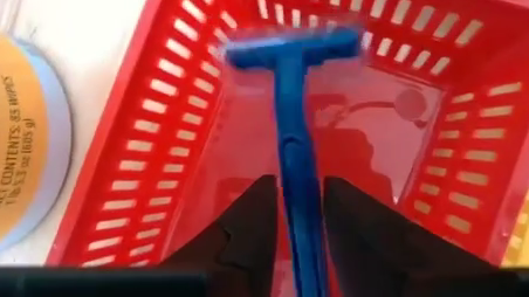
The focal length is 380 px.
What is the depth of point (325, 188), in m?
0.10
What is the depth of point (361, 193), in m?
0.09
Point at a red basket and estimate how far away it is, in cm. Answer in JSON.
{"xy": [432, 119], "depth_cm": 14.9}
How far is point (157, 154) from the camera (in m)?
0.14
